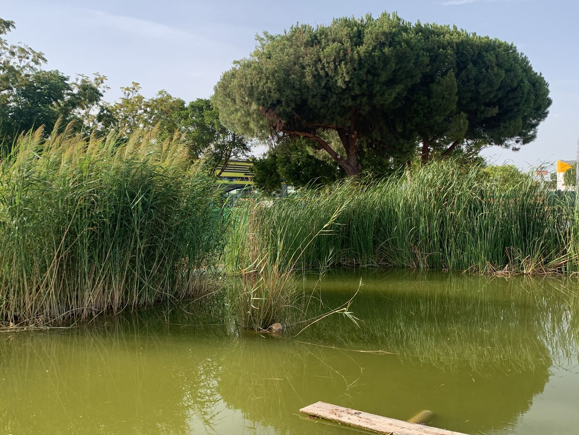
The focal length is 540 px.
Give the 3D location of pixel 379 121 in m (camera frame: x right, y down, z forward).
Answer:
(2.91, -3.13, 17.50)

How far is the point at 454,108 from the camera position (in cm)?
1618

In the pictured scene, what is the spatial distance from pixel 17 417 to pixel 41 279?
7.16 feet

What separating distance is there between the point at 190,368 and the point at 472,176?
21.0 ft

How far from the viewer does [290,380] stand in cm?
376

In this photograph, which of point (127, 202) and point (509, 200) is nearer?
point (127, 202)

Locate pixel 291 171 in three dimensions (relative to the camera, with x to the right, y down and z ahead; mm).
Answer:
(72, -1569, 18454)

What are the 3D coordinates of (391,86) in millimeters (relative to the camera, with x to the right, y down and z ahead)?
(2954, -3794, 15614)

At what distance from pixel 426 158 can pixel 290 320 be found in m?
14.0

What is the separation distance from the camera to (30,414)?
126 inches

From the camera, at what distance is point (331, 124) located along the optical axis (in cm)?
1658

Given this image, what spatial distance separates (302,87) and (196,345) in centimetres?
1205

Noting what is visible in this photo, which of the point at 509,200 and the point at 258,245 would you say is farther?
the point at 509,200

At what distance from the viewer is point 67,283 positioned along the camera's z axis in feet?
17.4

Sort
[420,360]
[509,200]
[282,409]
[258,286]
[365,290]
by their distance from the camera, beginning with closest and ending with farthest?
1. [282,409]
2. [420,360]
3. [258,286]
4. [365,290]
5. [509,200]

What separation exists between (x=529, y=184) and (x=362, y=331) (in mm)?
4983

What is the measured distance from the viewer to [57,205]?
5167mm

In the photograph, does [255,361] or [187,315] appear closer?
[255,361]

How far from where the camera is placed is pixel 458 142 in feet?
59.9

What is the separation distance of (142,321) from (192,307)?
791 millimetres

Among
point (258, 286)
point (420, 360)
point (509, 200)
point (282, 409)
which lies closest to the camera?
point (282, 409)

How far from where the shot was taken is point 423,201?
29.2 ft

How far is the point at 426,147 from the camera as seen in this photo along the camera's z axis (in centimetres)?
1803
